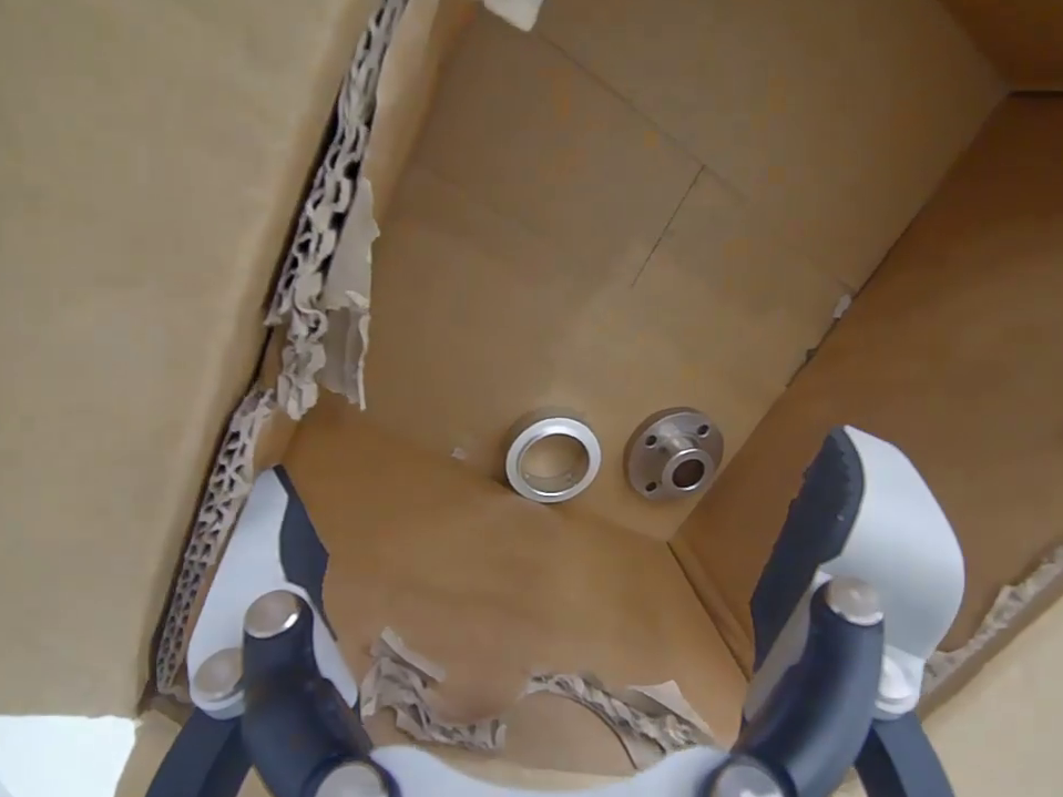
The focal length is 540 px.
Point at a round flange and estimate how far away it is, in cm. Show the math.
Location: (675, 452)
Endpoints: (623, 460), (722, 448)
Size in the image = sqrt((722 - 623)**2 + (460 - 448)**2) = 100 px
Real size ~ 5.6 cm
Depth = focal length * real size / size in the image = 540 * 5.6 / 100 = 30.2 cm
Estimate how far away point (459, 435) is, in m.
0.267
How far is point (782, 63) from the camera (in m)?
0.216
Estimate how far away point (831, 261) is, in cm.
26.1
